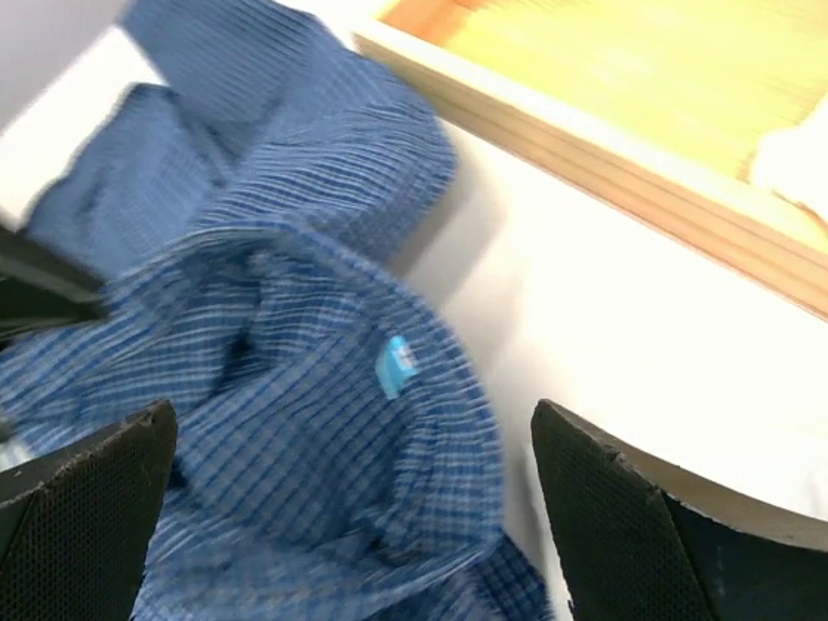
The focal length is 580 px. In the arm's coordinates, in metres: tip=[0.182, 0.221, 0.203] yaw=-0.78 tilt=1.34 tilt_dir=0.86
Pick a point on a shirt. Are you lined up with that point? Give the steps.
Shirt: pixel (323, 463)
Spot straight below the gripper: (462, 521)
Offset right in the image: about -0.051 m
Offset up in the image: about 0.017 m
Image right, in the arm's axes = (cos(yaw), sin(yaw)) = (cos(-0.78), sin(-0.78)) = (0.711, -0.703)
Image up, in the arm's axes = (-sin(yaw), cos(yaw)) = (0.703, 0.711)
Move = offset right * image right + offset up * image up = -0.051 * (0.711, -0.703) + 0.017 * (0.703, 0.711) = (-0.024, 0.048) m
Goal = tip + move = (0.182, 0.221) + (-0.024, 0.048) = (0.158, 0.269) m
Length of the move = sqrt((-0.024)^2 + 0.048^2) = 0.054 m
Lined up (within 0.02 m)? 0.054 >= 0.02, so no
